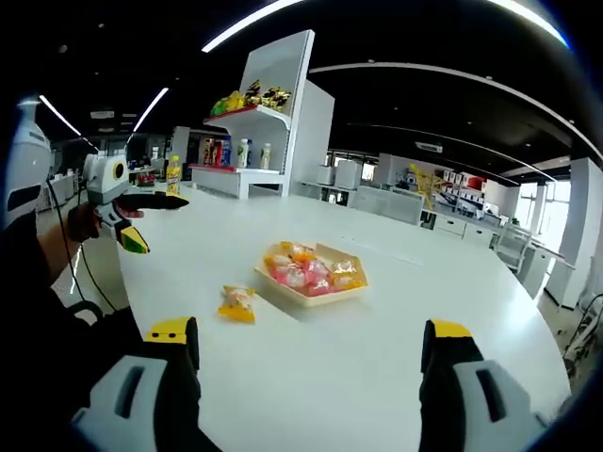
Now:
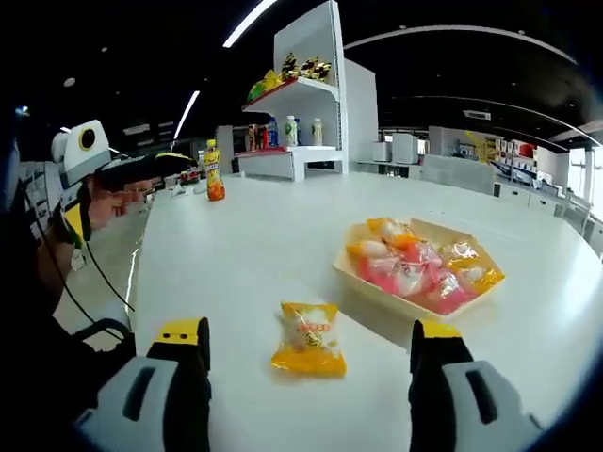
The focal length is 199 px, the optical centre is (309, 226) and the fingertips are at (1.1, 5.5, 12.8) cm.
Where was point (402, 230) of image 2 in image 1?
[302, 251]
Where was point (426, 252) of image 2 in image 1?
[315, 265]
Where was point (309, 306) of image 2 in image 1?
[239, 288]
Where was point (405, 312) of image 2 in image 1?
[291, 295]
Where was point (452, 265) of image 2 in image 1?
[334, 274]
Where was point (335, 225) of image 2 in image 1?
[263, 243]
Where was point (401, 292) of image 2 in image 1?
[289, 284]
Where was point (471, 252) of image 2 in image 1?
[351, 268]
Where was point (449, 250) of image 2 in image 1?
[336, 266]
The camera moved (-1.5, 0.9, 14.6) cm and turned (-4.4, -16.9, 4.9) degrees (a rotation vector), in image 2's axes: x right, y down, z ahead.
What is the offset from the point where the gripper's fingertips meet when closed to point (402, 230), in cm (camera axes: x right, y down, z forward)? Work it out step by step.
Match in image 1: (302, 251)
Lens distortion: too large to triangulate
Estimated depth ≈ 23.2 cm
Right of the camera ≈ 11.7 cm
Down from the camera ≈ 0.5 cm
Offset = (right, down, depth) − fingertips = (11.7, 0.5, 23.2) − (1.1, 5.5, 12.8) = (10.6, -5.0, 10.4) cm
Would closing now pinch that exact spot? no
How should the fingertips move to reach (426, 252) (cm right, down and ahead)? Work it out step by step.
Match in image 1: (315, 265)
Lens distortion: too large to triangulate
Estimated depth ≈ 19.7 cm
Right of the camera ≈ 13.2 cm
Down from the camera ≈ 3.0 cm
Offset = (right, down, depth) − fingertips = (13.2, 3.0, 19.7) − (1.1, 5.5, 12.8) = (12.1, -2.5, 6.9) cm
Would closing now pinch that exact spot? no
